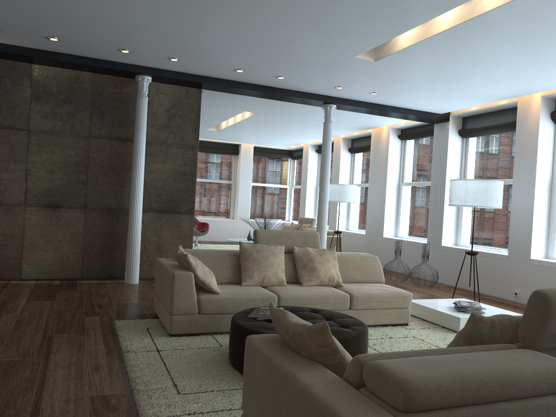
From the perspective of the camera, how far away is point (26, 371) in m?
3.26

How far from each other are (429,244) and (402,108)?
7.65 feet

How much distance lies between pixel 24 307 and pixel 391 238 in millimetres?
7051

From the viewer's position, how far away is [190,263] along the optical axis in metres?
4.25

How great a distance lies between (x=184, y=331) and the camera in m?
4.22

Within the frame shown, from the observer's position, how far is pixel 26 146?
642 cm

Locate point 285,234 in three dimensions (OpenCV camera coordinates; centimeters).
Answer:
(8, 29, 535)

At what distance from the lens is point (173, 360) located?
3.59 metres

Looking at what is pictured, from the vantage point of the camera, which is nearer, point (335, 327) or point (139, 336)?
point (335, 327)

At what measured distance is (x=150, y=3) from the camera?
441 cm

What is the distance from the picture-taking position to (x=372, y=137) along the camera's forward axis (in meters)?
10.8

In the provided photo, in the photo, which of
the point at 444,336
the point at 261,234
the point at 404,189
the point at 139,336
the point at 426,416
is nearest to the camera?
the point at 426,416

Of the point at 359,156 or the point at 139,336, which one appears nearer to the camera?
the point at 139,336

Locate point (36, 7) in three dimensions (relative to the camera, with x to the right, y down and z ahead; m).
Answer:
(-2.36, -1.95, 4.69)

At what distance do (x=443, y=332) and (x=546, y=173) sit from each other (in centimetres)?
347

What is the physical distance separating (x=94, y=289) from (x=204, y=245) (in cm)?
678

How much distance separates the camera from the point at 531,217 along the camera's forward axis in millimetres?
6910

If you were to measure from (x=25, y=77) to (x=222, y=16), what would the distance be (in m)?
3.34

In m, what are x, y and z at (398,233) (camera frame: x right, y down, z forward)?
(2.57, 0.53, 10.30)

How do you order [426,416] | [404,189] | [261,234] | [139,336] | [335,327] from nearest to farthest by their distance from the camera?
[426,416], [335,327], [139,336], [261,234], [404,189]

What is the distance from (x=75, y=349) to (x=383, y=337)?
8.90 ft

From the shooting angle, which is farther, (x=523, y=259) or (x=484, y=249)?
(x=484, y=249)

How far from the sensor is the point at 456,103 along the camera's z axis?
7652mm
